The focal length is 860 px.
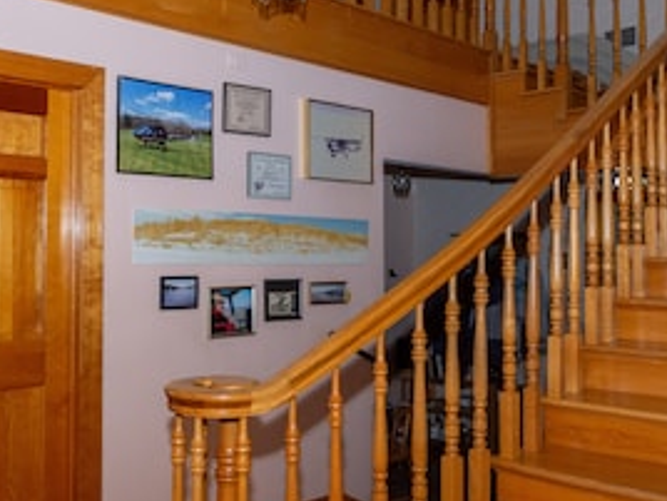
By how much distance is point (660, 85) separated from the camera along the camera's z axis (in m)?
3.51

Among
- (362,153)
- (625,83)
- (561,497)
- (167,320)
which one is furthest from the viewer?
(362,153)

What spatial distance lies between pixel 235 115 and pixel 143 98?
510 mm

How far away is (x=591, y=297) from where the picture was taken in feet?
10.5

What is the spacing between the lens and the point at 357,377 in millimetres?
4952

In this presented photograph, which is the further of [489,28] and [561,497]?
[489,28]

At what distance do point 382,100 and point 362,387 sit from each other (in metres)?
1.65

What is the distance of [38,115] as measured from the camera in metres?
3.51

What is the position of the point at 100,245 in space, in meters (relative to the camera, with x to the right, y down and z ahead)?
(-0.98, -0.02, 3.62)

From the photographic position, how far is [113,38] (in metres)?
3.67

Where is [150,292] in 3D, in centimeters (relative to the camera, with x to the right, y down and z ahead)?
(-81, 19, 383)

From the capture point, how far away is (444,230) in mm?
7661

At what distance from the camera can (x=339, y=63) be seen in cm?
456

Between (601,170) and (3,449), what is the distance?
261 centimetres

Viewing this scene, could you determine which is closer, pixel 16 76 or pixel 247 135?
pixel 16 76

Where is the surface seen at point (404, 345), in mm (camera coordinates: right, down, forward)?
(546, 723, 6638)

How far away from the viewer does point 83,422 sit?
11.8ft

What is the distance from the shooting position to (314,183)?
4526 mm

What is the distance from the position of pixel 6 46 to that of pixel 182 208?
1030 millimetres

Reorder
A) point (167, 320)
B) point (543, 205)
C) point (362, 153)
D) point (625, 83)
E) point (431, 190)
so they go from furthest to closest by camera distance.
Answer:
point (431, 190)
point (543, 205)
point (362, 153)
point (167, 320)
point (625, 83)

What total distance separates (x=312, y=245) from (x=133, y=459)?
1.42m

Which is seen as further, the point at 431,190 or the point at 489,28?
the point at 431,190

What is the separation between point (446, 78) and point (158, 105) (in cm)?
209
